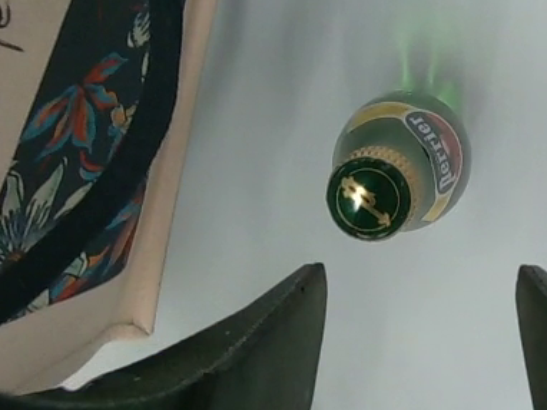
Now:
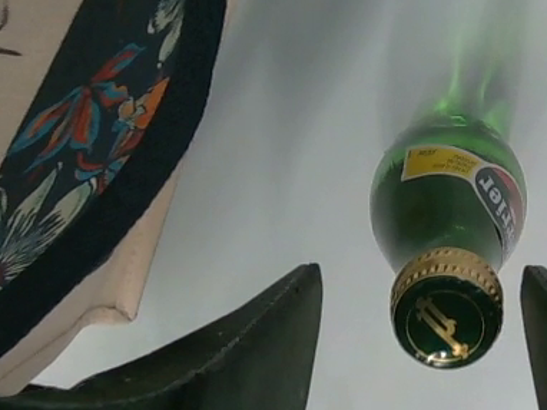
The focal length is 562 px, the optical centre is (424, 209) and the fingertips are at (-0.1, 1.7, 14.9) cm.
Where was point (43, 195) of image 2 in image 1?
[54, 189]
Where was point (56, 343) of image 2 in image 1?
[81, 353]
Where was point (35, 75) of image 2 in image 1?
[36, 70]
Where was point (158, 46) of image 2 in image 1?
[140, 61]
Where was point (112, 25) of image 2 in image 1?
[95, 32]
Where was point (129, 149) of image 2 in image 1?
[119, 154]
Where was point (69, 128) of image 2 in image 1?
[69, 124]
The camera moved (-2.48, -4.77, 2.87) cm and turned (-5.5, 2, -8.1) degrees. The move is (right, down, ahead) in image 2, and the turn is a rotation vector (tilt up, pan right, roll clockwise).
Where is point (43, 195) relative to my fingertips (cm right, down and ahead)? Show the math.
Match in image 1: (54, 189)
Lens distortion: small
Without the rotation = (54, 189) rotated by (5.5, -2, 8.1) degrees = (31, 78)
Parallax in y = 78 − 195 = -117 px
Pixels from centre = 78 − 209 = -131 px
Depth = (focal length × move down − pixels from centre × move ahead) / parallax = (562 × (-4.77) − (-131) × 2.87) / (-117) = (-2680.74 − (-375.97)) / (-117) = -2304.77 / (-117) = 19.7 cm
Right of the camera = (x − centre x) × depth / focal length = (43 − 424) × 19.7 / 562 = -13.4 cm
Down from the camera = (y − centre y) × depth / focal length = (195 − 209) × 19.7 / 562 = -0.5 cm
Offset = (right, down, depth) − fingertips = (-13.4, -0.5, 19.7) − (-0.1, 1.7, 14.9) = (-13.3, -2.2, 4.8) cm
Would closing now pinch that exact spot? no
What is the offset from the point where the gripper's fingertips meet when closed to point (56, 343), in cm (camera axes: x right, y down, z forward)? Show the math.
Match in image 1: (81, 353)
Lens distortion: small
Without the rotation = (81, 353) rotated by (5.5, -2, 8.1) degrees = (46, 248)
Parallax in y = 248 − 343 = -95 px
Pixels from centre = 248 − 209 = 39 px
Depth = (focal length × move down − pixels from centre × move ahead) / parallax = (562 × (-4.77) − 39 × 2.87) / (-95) = (-2680.74 − 111.93) / (-95) = -2792.67 / (-95) = 29.4 cm
Right of the camera ≈ -19.5 cm
Down from the camera ≈ 7.1 cm
Offset = (right, down, depth) − fingertips = (-19.5, 7.1, 29.4) − (-0.1, 1.7, 14.9) = (-19.4, 5.4, 14.5) cm
Would closing now pinch that exact spot? no
